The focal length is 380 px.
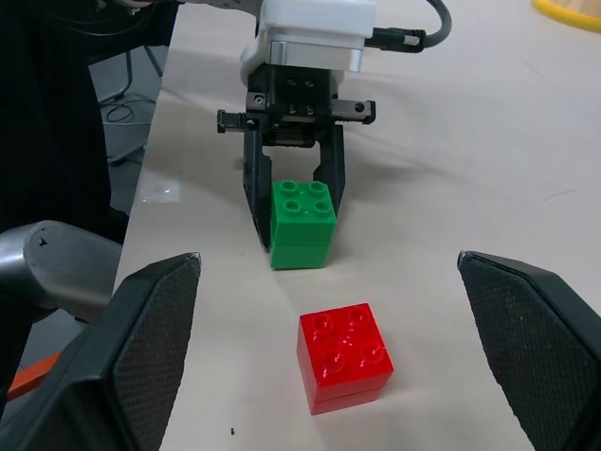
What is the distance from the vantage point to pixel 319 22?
0.494 feet

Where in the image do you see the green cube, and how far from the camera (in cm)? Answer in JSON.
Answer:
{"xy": [302, 224], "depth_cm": 17.9}

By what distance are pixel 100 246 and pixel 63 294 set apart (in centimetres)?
6.2

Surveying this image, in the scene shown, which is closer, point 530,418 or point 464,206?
point 530,418

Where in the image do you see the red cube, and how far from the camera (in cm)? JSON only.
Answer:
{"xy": [346, 356], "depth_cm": 14.0}

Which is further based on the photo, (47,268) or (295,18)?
(47,268)

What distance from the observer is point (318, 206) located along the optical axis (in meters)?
0.19

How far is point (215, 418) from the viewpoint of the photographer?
0.15 metres

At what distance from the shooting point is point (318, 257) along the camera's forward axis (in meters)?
0.20

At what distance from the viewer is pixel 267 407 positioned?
15.8 centimetres

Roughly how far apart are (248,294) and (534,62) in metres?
0.41

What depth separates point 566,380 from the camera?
64 millimetres

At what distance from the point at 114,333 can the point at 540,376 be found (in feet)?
0.25

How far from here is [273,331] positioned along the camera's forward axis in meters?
0.18

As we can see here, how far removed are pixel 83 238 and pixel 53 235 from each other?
0.03 meters

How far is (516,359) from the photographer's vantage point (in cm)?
7.8

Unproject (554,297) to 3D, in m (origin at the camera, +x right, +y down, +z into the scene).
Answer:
(0.047, 0.014, 0.070)

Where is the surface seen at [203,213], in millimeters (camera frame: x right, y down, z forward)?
(-59, -7, 230)

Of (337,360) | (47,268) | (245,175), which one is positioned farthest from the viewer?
(47,268)
